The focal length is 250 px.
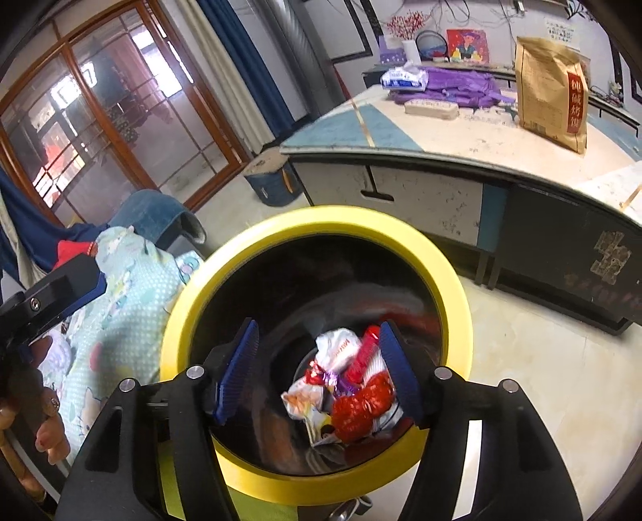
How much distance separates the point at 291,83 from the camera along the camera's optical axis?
187.6cm

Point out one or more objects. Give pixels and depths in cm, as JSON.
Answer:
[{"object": "coffee table", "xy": [461, 136], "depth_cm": 42.7}]

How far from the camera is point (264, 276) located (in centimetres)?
29.1

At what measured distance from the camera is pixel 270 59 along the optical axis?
1627mm

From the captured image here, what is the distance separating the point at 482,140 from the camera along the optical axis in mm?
392

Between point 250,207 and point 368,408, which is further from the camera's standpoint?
point 250,207

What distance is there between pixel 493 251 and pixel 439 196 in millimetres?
200

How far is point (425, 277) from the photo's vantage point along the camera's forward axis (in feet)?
0.624

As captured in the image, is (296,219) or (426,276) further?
(296,219)

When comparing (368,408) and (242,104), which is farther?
(242,104)

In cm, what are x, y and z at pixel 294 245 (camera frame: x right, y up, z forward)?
(-2.8, 1.9, 27.7)

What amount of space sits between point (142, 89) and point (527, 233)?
2395mm

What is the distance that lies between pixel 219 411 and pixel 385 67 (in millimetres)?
1955

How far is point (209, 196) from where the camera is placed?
1911mm

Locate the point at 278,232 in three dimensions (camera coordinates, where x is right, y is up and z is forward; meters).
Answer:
(-0.044, 0.034, 0.265)

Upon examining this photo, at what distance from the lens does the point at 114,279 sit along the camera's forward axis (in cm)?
28.0

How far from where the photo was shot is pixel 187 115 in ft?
5.196

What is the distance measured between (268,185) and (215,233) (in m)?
0.505
